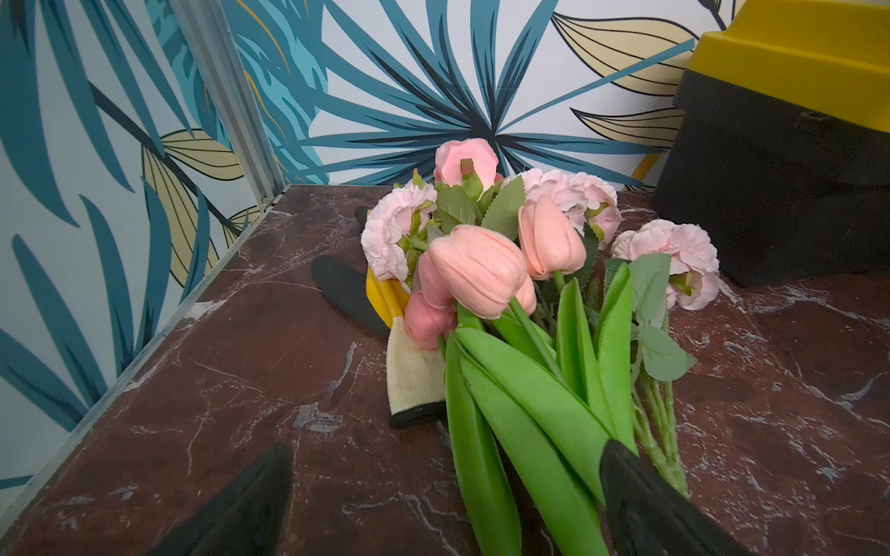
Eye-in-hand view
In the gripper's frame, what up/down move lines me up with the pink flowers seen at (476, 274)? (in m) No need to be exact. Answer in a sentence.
The TCP, moving up or down in the gripper's own frame to center on the pink flowers seen at (476, 274), needs to go 0.03m up.
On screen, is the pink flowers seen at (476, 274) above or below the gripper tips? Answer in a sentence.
The pink flowers seen at (476, 274) appears above the gripper tips in the image.
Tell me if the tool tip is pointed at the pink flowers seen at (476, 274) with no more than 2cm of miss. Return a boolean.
false
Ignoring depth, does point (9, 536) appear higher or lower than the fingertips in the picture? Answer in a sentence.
In the picture, point (9, 536) appears lower than the fingertips.
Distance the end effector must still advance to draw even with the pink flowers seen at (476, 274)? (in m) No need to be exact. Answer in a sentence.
In the pointing direction, the distance still to close between the jaws and the pink flowers seen at (476, 274) is 0.06m.
